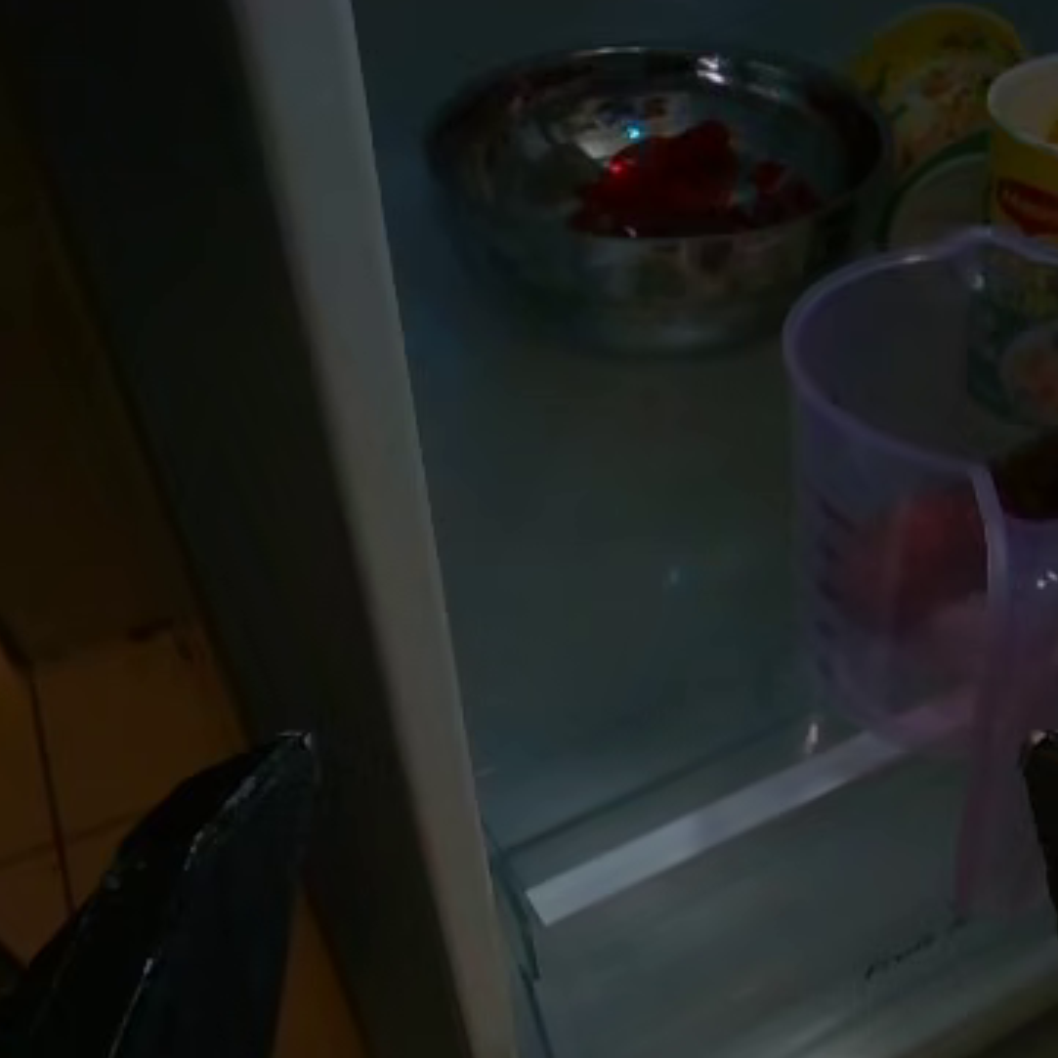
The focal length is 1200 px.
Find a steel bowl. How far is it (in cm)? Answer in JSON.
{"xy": [529, 133], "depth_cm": 48.3}
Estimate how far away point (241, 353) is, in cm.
18.7
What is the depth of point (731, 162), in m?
0.50
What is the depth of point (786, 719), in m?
0.37
